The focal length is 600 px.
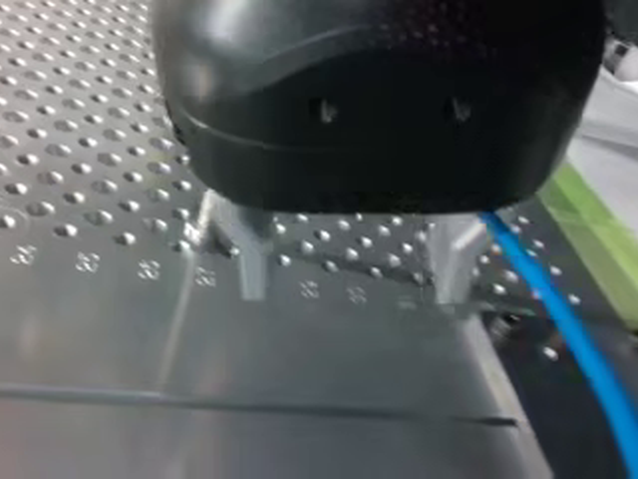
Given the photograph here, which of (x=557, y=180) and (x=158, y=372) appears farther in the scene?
(x=557, y=180)

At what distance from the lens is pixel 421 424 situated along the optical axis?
0.196m

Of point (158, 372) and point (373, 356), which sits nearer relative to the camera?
point (158, 372)

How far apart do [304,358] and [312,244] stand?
6.3 cm

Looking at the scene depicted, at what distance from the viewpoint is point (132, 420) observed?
16.5 cm

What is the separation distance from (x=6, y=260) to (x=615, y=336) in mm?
245

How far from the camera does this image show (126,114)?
287 mm

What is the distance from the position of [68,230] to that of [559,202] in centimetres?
27.0

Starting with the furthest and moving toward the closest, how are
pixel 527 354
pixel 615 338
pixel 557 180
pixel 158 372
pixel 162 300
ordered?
pixel 557 180 → pixel 615 338 → pixel 527 354 → pixel 162 300 → pixel 158 372

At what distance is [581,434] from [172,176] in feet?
0.611

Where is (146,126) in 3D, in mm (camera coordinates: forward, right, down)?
(283, -80, -52)

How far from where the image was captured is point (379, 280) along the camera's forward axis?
0.247 m

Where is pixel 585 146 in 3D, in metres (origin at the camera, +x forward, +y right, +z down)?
(0.446, 0.193, -0.067)

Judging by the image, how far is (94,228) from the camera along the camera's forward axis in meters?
0.219

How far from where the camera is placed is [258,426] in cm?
17.6

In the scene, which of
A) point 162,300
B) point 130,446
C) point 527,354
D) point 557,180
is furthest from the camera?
point 557,180

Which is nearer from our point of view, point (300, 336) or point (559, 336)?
point (300, 336)

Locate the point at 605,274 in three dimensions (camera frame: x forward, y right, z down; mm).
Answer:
(309, 144, 18)

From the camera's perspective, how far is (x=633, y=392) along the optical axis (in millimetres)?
242

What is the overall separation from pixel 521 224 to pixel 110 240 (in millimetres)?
210

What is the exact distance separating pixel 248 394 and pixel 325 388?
0.027 m

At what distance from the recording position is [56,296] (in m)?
0.190

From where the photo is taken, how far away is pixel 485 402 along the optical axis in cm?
21.3
